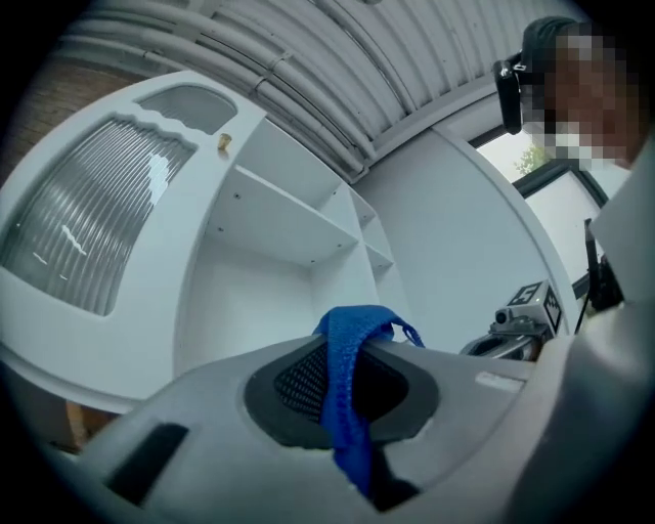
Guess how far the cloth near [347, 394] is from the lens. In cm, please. I'd say 7.7 centimetres.
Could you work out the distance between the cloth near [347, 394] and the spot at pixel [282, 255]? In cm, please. roughly 46.3 centimetres
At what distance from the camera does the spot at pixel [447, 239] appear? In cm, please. Approximately 82.1 centimetres.
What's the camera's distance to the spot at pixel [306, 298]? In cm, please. Roughly 54.5 centimetres from the viewpoint.
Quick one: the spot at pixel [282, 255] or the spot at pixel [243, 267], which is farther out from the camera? It would be the spot at pixel [282, 255].
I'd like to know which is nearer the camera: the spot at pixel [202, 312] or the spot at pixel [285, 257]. The spot at pixel [202, 312] is in front.
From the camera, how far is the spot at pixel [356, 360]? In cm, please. Estimated at 8.7 centimetres.
